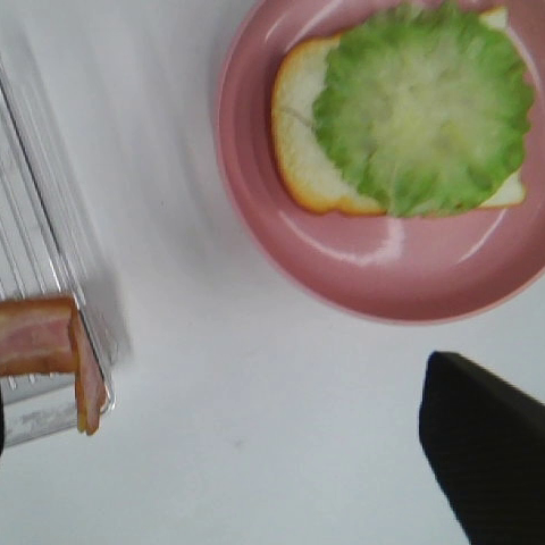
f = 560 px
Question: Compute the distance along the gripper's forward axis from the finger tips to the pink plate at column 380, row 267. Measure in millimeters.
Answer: 189 mm.

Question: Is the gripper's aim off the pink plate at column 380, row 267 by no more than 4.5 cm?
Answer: No.

